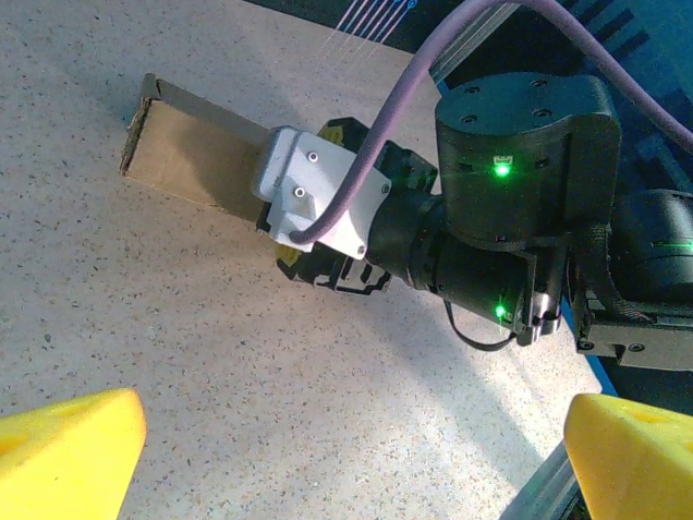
Which has the larger depth value, the spot at pixel <630, 115> or the spot at pixel <355, 299>?
=> Looks like the spot at pixel <630, 115>.
Tell me which of the spot at pixel <531, 108> and the spot at pixel <271, 384> is more distant from the lens.
=> The spot at pixel <271, 384>, it's more distant.
which one closer to camera, the spot at pixel <100, 490> or the spot at pixel <149, 421>?
=> Pretty sure it's the spot at pixel <100, 490>.
